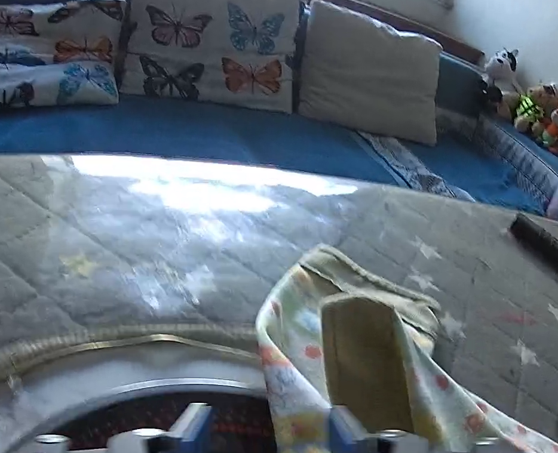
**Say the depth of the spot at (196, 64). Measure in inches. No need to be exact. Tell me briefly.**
The z-distance from the camera to the spot at (196, 64) is 56 in.

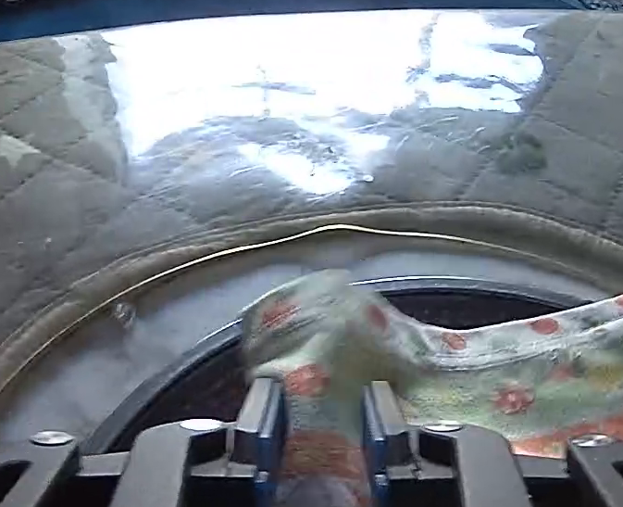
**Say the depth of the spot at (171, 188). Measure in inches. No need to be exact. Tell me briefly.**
The z-distance from the camera to the spot at (171, 188) is 11 in.

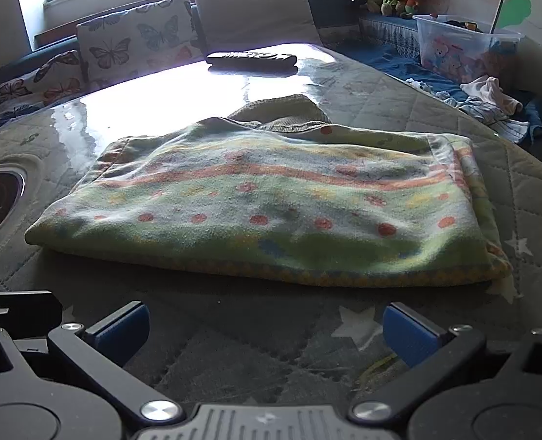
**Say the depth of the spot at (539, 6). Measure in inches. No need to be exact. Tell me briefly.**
The z-distance from the camera to the spot at (539, 6) is 36 in.

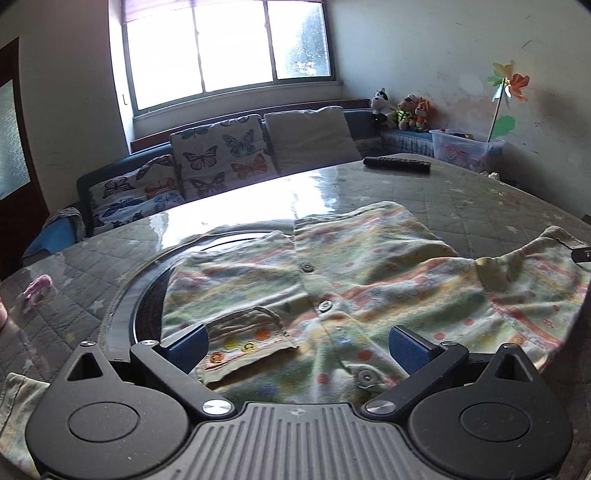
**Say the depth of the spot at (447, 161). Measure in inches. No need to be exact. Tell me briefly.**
The z-distance from the camera to the spot at (447, 161) is 59 in.

